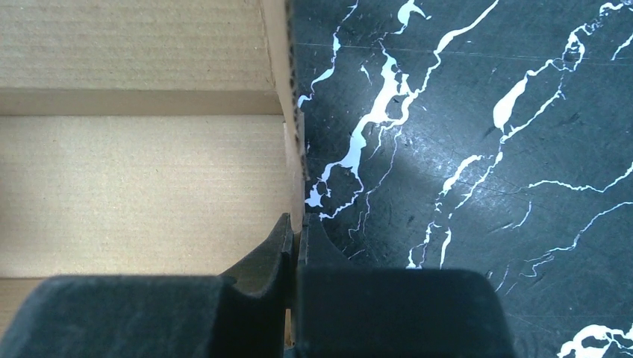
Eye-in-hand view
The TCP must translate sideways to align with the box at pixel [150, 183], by 8 centimeters left.
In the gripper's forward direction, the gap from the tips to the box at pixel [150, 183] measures 3 centimeters.
